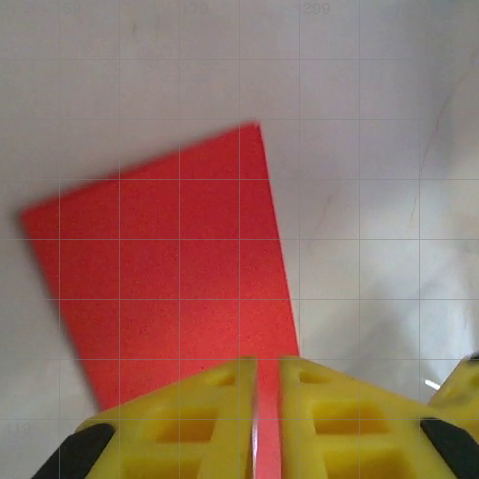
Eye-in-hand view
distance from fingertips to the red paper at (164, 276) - 0.069 meters
